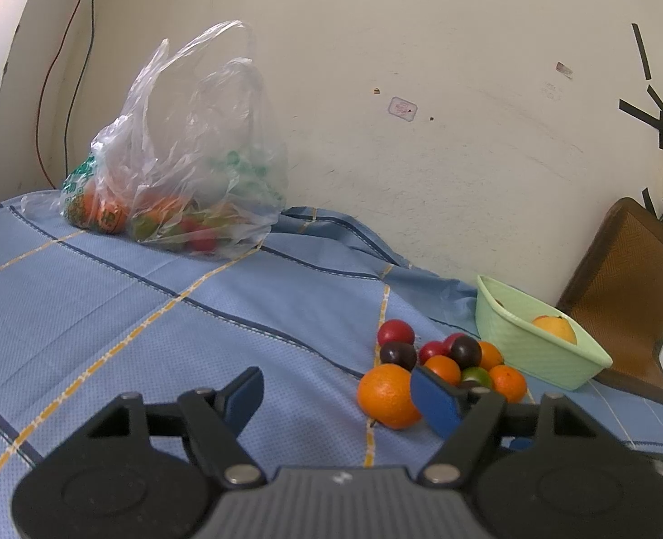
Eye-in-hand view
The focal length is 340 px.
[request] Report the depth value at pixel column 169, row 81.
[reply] 268 millimeters
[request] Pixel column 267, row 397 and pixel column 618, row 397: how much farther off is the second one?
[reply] 133 millimeters
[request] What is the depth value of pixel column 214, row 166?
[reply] 321 millimeters
